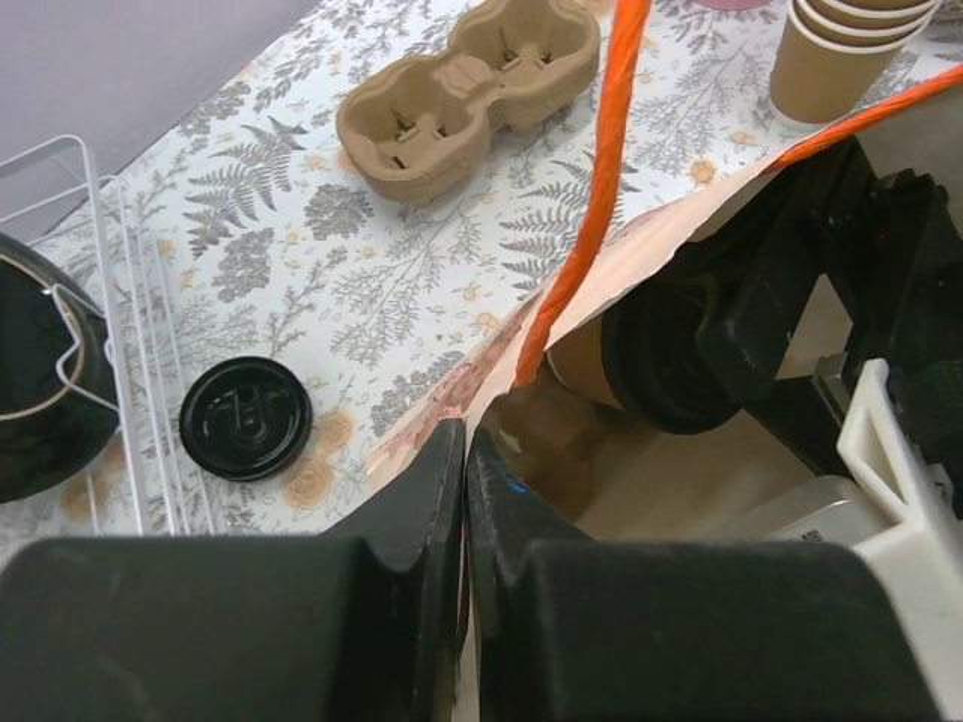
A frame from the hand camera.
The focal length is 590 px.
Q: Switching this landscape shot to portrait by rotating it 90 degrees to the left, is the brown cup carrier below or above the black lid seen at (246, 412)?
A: Above.
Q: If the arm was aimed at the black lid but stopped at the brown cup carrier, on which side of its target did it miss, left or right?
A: Right.
